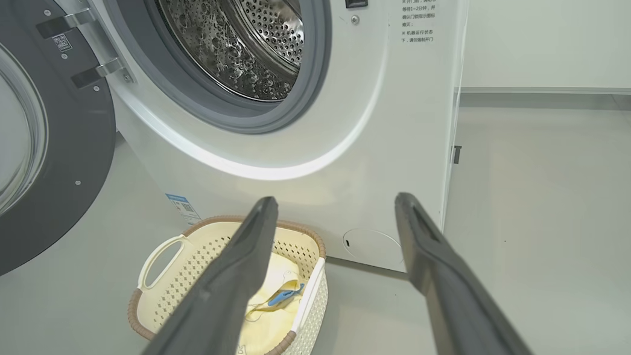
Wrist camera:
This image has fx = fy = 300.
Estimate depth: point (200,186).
Around 57.8 centimeters.
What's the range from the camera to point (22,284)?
Around 73.6 centimeters.
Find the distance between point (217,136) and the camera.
Around 48.9 centimeters.
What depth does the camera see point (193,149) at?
Around 51.9 centimeters.
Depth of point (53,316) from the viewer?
Around 64.3 centimeters.
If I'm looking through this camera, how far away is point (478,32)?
Around 73.3 centimeters.
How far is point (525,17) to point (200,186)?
Around 83.9 centimeters.
